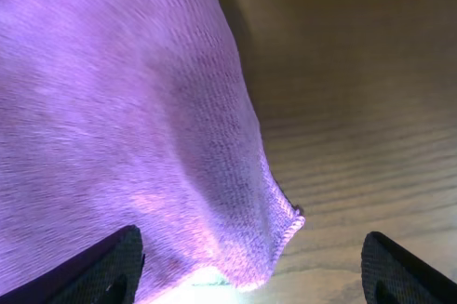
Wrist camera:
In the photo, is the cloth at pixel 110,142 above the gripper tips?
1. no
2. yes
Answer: 2.
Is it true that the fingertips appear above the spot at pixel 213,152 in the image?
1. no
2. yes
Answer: 1.
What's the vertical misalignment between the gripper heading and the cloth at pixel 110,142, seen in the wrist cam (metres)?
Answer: 0.014 m up
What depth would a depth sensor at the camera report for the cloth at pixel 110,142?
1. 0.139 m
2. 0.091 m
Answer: 1.
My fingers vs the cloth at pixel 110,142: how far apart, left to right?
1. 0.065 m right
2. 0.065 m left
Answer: 2.
